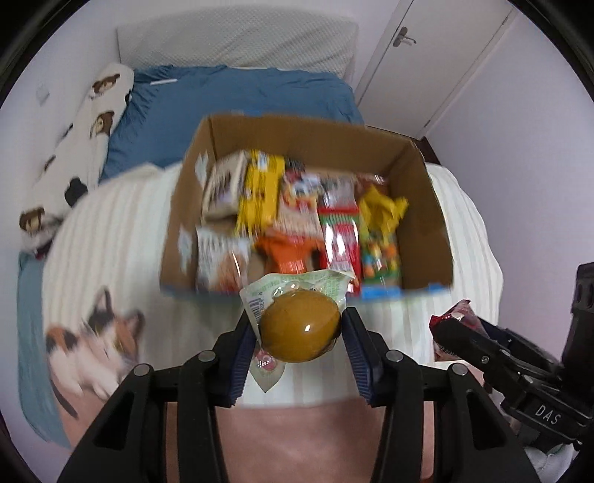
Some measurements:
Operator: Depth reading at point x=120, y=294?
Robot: About 9.4 inches
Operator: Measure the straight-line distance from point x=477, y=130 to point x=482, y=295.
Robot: About 66.7 inches
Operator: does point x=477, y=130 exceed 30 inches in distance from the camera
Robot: Yes
